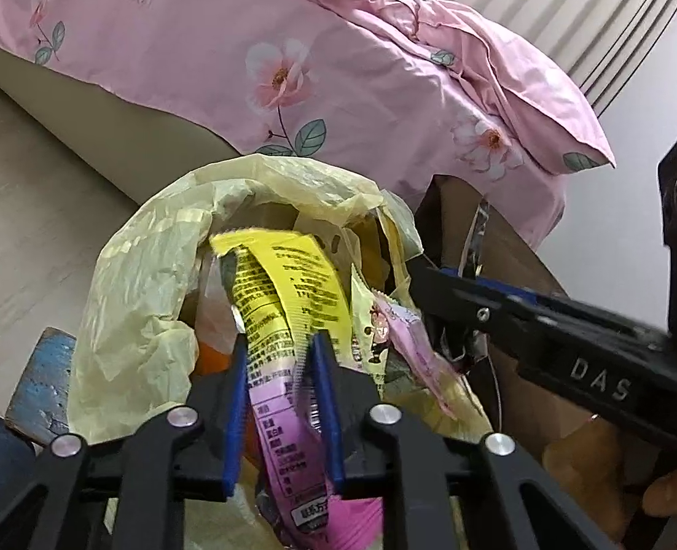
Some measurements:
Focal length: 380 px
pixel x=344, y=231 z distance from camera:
22.6 centimetres
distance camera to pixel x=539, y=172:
48.3 centimetres
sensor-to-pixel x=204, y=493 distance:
6.2 centimetres
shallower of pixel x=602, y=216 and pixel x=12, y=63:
Pixel x=12, y=63
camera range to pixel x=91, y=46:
49.4 centimetres
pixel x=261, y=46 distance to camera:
46.2 centimetres
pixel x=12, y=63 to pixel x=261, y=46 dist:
69.6 centimetres
